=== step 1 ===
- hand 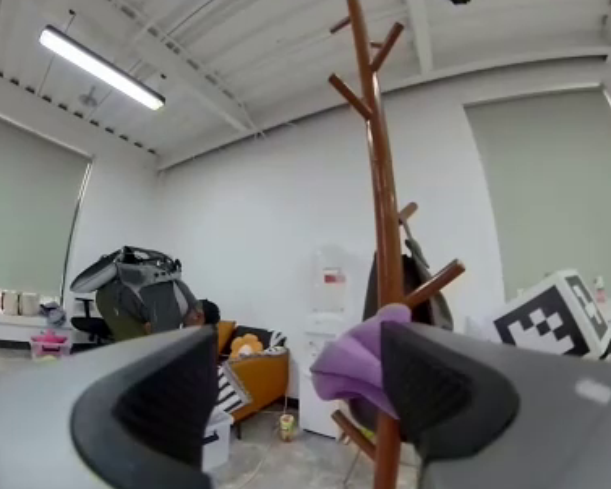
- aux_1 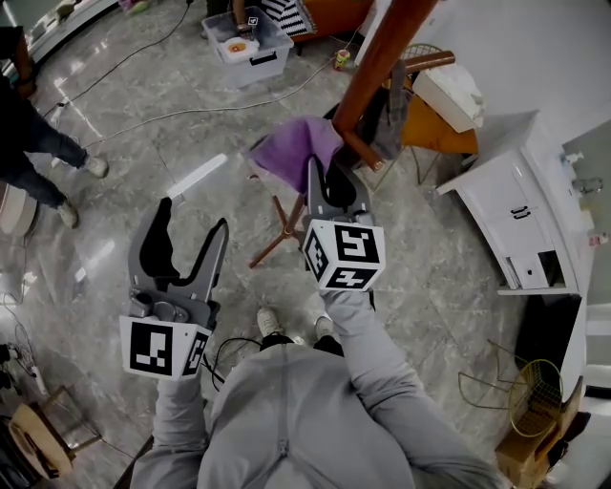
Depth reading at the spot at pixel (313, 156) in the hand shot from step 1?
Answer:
7.1 feet.
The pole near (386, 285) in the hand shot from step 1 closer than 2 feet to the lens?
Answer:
Yes.
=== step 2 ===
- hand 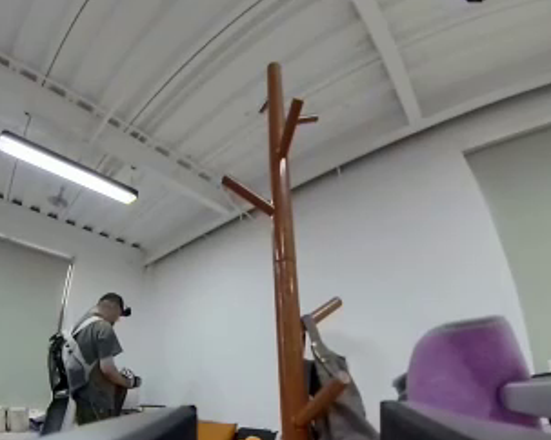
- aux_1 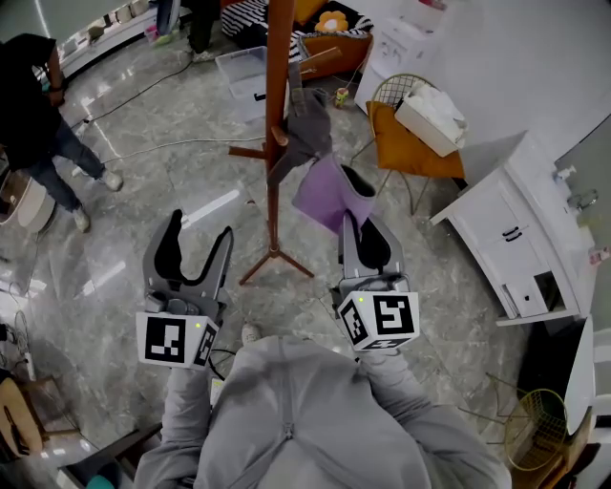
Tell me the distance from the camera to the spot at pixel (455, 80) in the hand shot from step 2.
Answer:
5.6 feet.
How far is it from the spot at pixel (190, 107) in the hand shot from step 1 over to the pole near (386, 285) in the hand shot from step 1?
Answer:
9.2 feet.
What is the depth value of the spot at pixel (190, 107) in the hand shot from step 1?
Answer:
7.3 feet.
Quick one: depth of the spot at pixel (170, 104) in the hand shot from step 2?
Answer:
6.3 feet.
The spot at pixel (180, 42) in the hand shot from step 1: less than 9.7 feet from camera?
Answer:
Yes.
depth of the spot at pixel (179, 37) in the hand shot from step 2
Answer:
5.0 feet.
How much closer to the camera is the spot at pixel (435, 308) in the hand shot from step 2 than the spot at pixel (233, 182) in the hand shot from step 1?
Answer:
3.7 feet.
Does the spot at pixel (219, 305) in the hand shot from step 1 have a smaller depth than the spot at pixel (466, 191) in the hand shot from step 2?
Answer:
No.
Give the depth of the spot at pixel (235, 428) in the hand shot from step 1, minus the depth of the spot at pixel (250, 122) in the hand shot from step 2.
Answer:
-2.2 feet.
